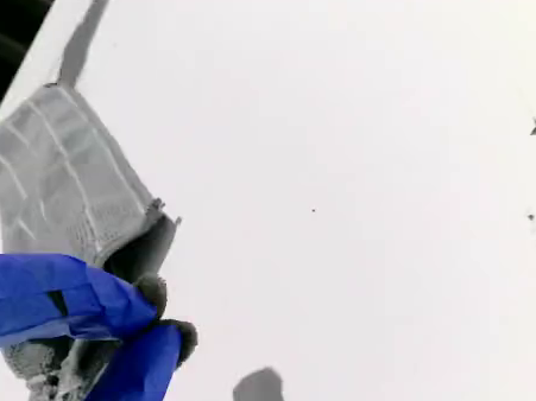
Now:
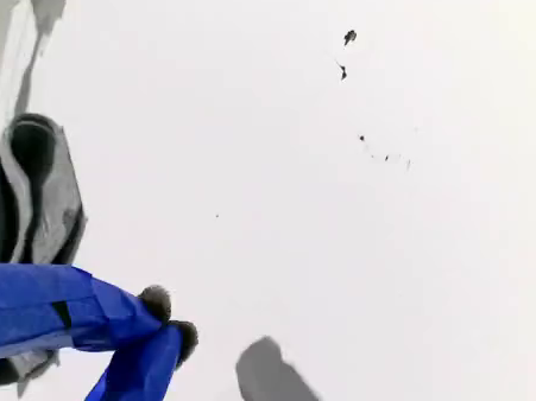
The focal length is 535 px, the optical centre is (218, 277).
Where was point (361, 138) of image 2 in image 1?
[530, 217]
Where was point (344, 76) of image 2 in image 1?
[534, 132]
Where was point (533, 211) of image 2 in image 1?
out of view
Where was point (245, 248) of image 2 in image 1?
[337, 262]
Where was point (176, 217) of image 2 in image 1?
[264, 186]
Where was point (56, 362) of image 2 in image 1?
hidden
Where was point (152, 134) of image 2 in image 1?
[264, 78]
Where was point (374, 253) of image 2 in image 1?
[497, 351]
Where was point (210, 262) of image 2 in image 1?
[291, 256]
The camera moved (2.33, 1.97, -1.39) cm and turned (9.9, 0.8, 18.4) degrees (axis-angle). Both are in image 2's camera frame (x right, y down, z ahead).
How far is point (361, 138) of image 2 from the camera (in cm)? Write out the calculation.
Match in image 1: (530, 217)
Lens distortion: small
Corrected for the turn = (530, 217) rotated by (-9.9, -0.8, -18.4) degrees = (495, 217)
Disparity in x = 495 - 361 = 134 px
Pixels from centre = 495 - 218 = 277 px
Depth = (focal length · move right - pixels from centre · move ahead) / disparity = (535 · 2.33 - 277 · (-1.39)) / 134 = (1246.55 - (-385.03)) / 134 = 1631.58 / 134 = 12.2 cm
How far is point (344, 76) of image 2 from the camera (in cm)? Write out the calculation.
Match in image 1: (534, 132)
Lens distortion: small
Corrected for the turn = (534, 132) rotated by (-9.9, -0.8, -18.4) degrees = (466, 142)
Disparity in x = 466 - 344 = 122 px
Pixels from centre = 466 - 218 = 248 px
Depth = (focal length · move right - pixels from centre · move ahead) / disparity = (535 · 2.33 - 248 · (-1.39)) / 122 = (1246.55 - (-344.72)) / 122 = 1591.27 / 122 = 13.0 cm
